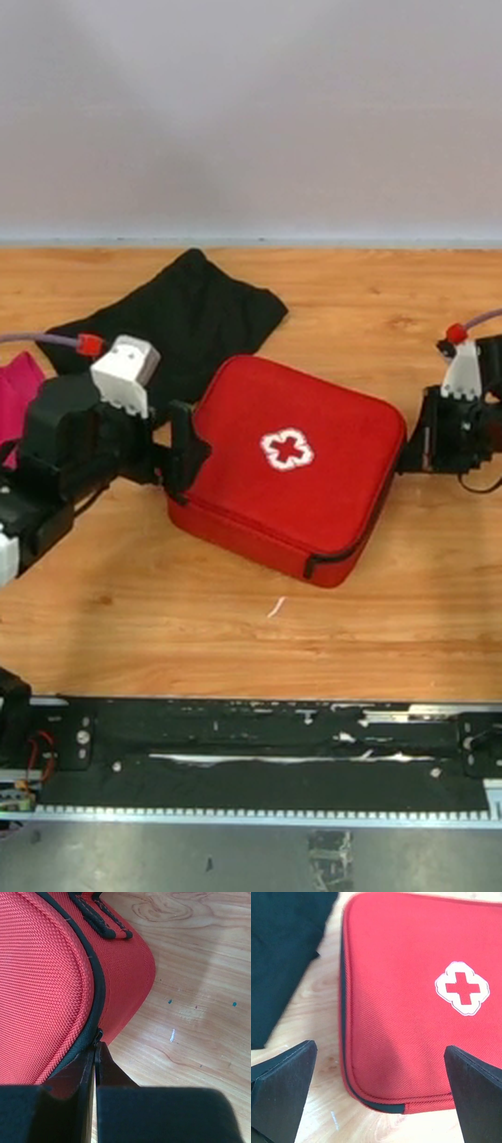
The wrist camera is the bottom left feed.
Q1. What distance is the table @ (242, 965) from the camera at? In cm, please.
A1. Close to 16 centimeters.

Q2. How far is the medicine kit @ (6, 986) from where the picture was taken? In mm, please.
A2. Looks like 123 millimeters.

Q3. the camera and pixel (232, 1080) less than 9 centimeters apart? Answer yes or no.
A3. no

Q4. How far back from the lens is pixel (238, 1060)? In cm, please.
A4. Maybe 18 centimeters.

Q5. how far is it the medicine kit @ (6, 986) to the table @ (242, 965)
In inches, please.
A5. About 6 inches apart.

